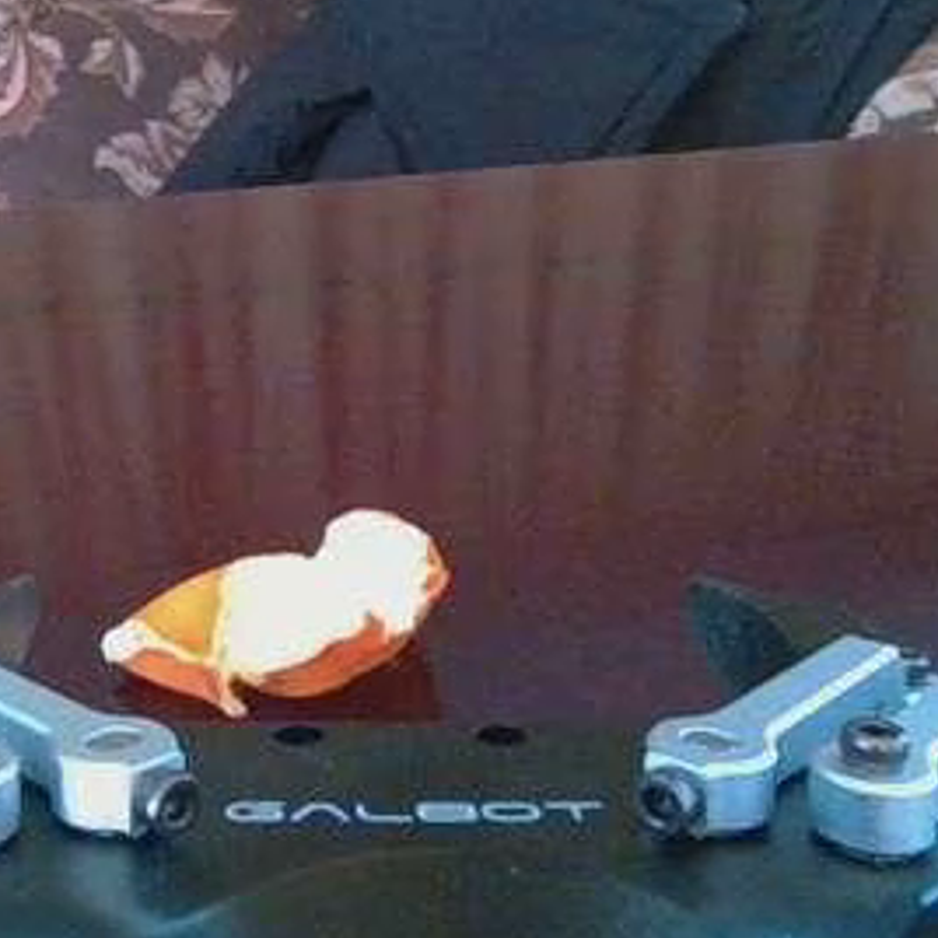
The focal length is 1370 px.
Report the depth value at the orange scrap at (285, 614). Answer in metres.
~0.223 m
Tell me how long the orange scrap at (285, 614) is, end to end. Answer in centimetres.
~5.4 cm
